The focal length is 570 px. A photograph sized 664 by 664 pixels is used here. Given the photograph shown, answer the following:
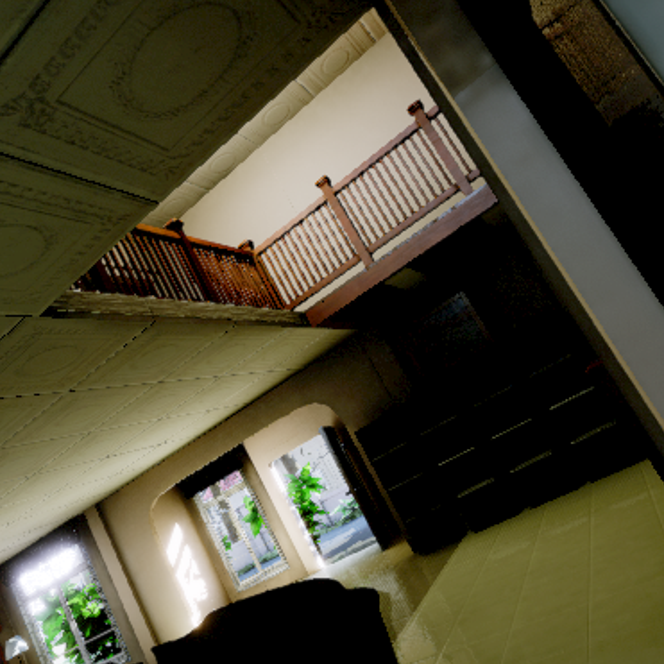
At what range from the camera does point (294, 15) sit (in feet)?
6.98

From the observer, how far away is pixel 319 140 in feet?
25.5

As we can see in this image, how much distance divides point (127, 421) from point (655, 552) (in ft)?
15.5

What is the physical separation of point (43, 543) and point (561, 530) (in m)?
8.82

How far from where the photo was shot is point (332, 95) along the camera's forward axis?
772cm

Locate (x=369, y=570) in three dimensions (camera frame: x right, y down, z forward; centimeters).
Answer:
(50, 325, 762)

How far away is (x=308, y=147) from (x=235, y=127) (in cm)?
557

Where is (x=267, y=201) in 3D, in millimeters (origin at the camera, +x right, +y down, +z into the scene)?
(-919, -1801, 8105)

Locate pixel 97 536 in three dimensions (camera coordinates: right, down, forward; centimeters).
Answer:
(-396, 345, 931)

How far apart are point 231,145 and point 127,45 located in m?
6.19

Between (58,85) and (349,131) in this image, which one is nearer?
(58,85)

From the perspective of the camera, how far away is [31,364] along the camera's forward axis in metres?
3.53

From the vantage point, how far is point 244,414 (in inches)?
324

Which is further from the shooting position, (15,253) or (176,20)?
(15,253)

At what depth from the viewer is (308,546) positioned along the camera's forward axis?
1005 centimetres

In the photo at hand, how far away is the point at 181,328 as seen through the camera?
4265mm

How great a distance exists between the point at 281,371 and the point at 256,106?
5.08 metres

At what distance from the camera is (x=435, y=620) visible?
4282 mm

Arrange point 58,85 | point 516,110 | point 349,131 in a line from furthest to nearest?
point 349,131 → point 58,85 → point 516,110

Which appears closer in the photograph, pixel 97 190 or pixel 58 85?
pixel 58 85

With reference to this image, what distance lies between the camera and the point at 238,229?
327 inches

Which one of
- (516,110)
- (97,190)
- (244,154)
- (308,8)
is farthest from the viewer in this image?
(244,154)

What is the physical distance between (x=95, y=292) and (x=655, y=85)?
3206 millimetres
